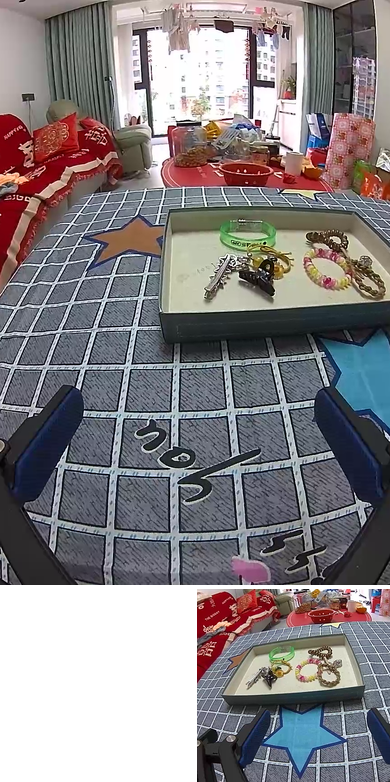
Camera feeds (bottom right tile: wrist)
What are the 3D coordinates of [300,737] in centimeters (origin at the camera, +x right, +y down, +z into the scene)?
(0.9, 8.3, 20.6)

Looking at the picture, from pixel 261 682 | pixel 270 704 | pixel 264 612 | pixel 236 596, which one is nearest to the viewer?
pixel 270 704

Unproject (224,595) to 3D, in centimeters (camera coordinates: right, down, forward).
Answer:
(-127.2, -147.7, 176.0)

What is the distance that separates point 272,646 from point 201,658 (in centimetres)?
86.1

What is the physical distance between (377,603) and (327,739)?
285.8 centimetres

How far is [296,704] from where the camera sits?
256 millimetres

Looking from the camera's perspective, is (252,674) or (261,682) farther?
(252,674)

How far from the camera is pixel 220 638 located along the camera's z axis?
1.109m

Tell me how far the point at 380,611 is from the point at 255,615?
2.163m

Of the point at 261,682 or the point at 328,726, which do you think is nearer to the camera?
the point at 328,726

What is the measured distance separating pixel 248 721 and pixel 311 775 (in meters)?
0.154

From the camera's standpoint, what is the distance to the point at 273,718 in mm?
246

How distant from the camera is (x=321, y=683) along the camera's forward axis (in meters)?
0.275

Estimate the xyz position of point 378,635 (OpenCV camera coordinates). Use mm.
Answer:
(279, -166, 370)

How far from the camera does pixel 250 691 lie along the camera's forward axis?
31.1 cm

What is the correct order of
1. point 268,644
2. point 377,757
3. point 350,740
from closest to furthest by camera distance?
point 377,757 < point 350,740 < point 268,644

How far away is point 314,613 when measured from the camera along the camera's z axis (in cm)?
86.3

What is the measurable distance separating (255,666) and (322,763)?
0.310 meters

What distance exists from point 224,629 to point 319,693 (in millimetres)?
1414

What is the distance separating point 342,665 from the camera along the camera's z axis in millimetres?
301

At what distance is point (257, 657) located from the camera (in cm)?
42.3

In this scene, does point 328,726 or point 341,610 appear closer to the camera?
point 328,726

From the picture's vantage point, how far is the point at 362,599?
118.18 inches
